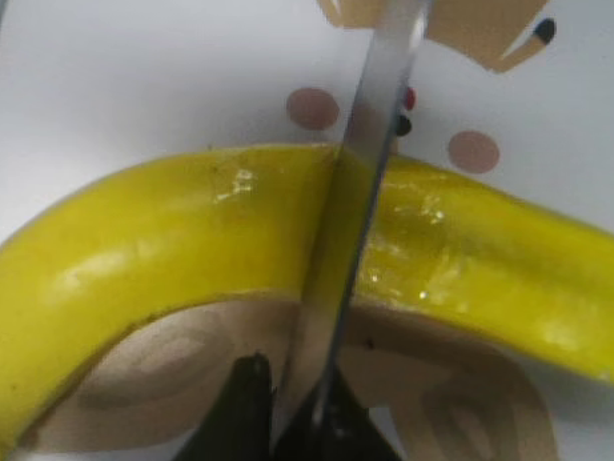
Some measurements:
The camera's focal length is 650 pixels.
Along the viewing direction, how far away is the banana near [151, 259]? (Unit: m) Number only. 0.115
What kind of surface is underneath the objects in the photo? It is a white surface printed with a tan and brown cartoon-like design.
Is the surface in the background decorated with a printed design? Yes, it is.
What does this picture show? A flat, shiny blade-like tool held by a dark gripper lies across a curved yellow object that looks like a banana, above a white surface with a cartoon-like print.
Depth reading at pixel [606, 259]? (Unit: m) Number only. 0.134
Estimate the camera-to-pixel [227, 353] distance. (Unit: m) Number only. 0.148
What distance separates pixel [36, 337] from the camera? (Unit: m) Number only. 0.115
